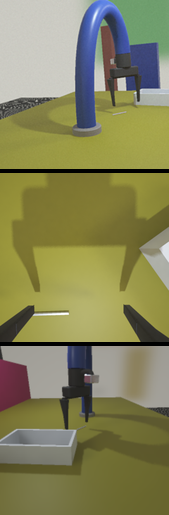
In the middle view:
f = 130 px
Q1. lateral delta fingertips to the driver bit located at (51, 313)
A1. left 4.0 cm

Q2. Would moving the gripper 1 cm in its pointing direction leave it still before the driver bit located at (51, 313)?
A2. yep

